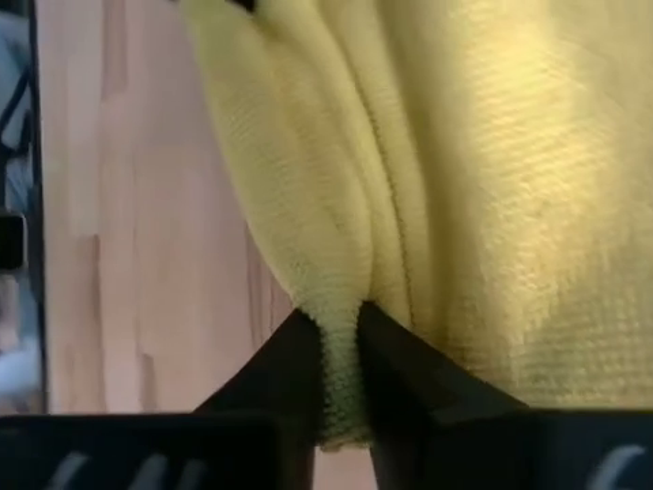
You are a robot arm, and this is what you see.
Input: how much further back is the spot at pixel (172,123) compared to the spot at pixel (615,460)
(in centimeters) No need to be exact. Tell me briefly.
Output: Roughly 13cm.
Input: Where in the image can you see the towel?
Output: (338,320)
Input: Of the two, the spot at pixel (108,400) and the spot at pixel (246,108), which is closest to the camera? Tell me briefly.
Output: Looks like the spot at pixel (246,108).
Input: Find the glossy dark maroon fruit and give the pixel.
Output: The camera can't see the glossy dark maroon fruit from here.
